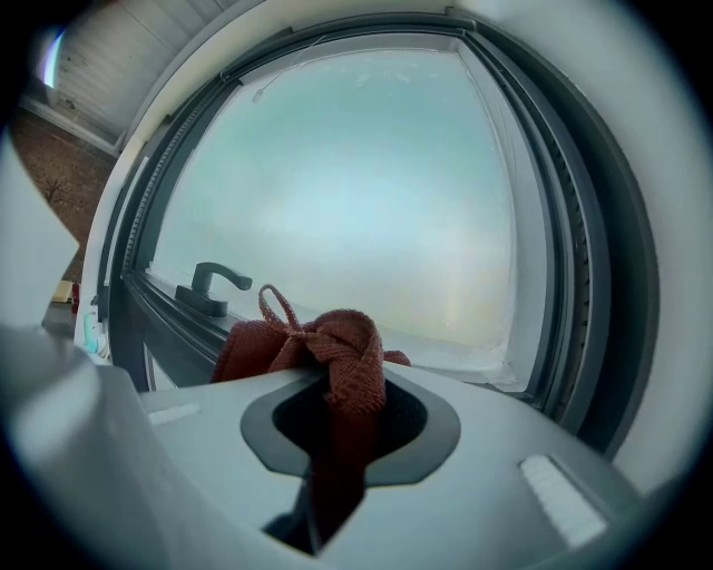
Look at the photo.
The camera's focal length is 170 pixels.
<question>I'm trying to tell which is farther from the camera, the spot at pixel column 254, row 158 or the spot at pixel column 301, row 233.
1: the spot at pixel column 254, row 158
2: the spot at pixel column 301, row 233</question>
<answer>1</answer>
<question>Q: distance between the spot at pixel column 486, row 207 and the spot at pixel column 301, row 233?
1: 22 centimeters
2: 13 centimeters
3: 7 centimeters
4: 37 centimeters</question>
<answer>1</answer>
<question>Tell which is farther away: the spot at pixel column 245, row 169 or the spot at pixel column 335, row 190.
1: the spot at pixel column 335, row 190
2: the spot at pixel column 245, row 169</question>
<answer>2</answer>
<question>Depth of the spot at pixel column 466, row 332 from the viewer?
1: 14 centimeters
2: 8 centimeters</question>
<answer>1</answer>
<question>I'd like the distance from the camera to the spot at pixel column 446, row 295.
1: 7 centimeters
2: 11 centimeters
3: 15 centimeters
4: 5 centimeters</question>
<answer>3</answer>
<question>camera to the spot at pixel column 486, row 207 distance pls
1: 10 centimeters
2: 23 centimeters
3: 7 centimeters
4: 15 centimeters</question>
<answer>4</answer>
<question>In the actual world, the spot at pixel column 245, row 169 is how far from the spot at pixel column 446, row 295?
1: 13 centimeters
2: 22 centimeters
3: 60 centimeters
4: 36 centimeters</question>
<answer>4</answer>
